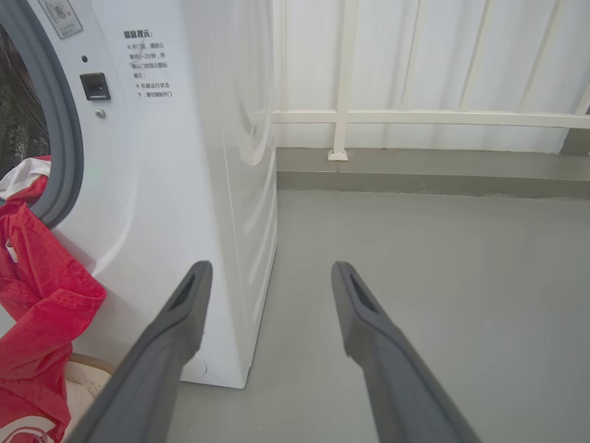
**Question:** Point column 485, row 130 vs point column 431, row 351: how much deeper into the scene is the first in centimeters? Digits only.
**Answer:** 65.5

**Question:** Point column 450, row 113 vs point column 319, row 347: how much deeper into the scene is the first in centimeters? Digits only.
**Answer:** 52.1

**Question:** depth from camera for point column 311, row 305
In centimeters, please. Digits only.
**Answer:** 63.4

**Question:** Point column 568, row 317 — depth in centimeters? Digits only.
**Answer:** 62.4

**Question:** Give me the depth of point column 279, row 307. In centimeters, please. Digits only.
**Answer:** 62.3

